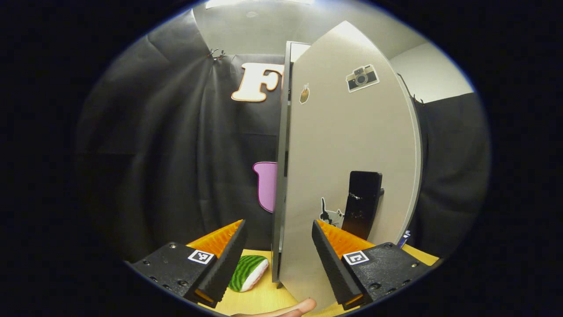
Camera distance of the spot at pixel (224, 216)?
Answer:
The spot at pixel (224, 216) sits about 64.4 centimetres away.
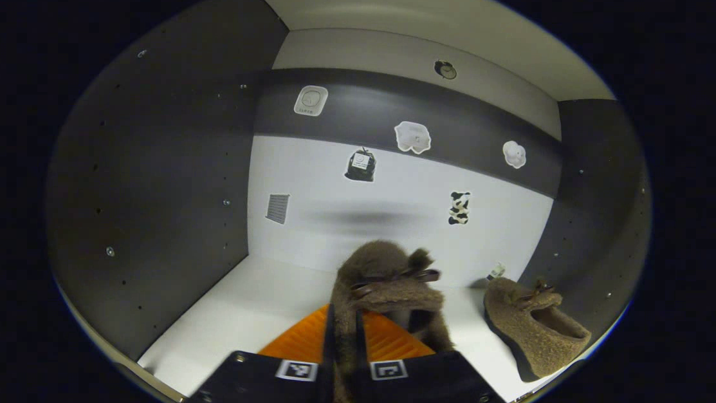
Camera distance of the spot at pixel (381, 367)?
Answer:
The spot at pixel (381, 367) sits about 5.3 centimetres away.
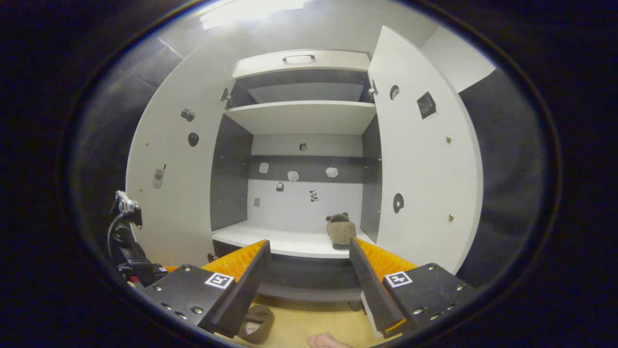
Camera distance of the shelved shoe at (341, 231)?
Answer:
The shelved shoe at (341, 231) sits about 35.9 centimetres away.
